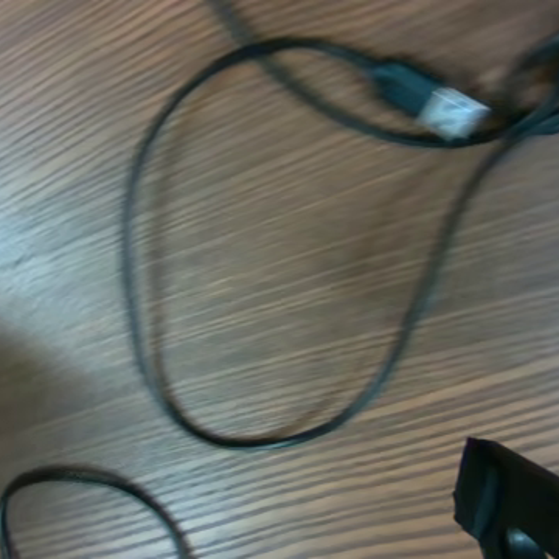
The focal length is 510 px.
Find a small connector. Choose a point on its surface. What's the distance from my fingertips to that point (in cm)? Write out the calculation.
Where the fingertips would meet: at (225, 463), depth ≈ 9.5 cm
Small connector: at (451, 114), depth ≈ 14.6 cm
Forward = object depth - fingertip depth = 14.6 - 9.5 = 5.1 cm
Right of the fingertips ≈ 6.6 cm
Down from the fingertips ≈ -8.3 cm
Distance = √(forward² + right² + down²) = √(5.1² + 6.6² + (-8.3)²) = 11.8 cm
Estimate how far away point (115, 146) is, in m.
0.178
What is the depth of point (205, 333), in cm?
18.8
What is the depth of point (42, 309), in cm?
20.0
